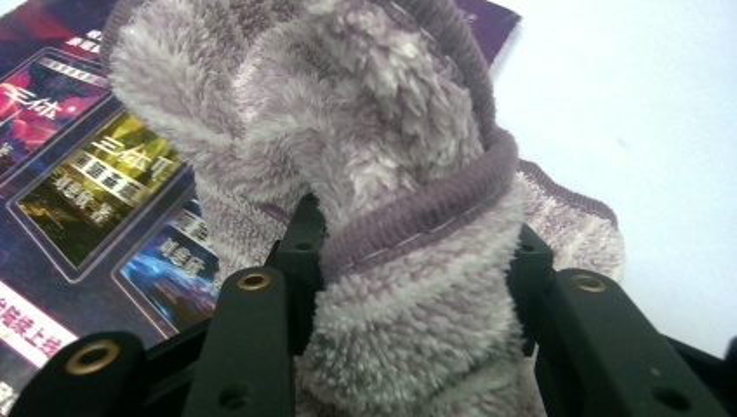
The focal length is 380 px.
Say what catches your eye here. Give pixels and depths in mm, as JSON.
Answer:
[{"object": "fuzzy grey-purple sock", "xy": [374, 165], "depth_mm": 73}, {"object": "book", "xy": [77, 198], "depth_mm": 121}, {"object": "white table", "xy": [645, 113], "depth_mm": 154}]

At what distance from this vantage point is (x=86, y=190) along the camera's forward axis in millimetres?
123

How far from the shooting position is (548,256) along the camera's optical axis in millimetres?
74

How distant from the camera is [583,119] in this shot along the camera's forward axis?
0.152 metres

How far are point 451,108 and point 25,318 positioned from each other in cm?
12.4

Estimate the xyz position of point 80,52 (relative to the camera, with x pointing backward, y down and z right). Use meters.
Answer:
(-0.152, -0.063, -0.117)

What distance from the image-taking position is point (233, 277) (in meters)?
0.070

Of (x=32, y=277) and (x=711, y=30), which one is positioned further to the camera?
(x=711, y=30)

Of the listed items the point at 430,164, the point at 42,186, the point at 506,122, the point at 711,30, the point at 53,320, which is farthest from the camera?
the point at 711,30

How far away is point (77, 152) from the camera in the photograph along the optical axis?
0.426ft

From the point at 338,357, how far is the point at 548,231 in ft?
0.214

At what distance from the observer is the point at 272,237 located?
93mm

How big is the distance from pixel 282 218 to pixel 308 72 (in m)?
0.035

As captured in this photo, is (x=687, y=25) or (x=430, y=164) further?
(x=687, y=25)

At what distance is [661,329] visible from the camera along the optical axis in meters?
0.112

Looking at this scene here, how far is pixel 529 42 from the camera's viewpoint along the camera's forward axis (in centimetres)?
17.4

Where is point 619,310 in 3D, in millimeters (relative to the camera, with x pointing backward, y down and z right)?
(-64, 17, 43)
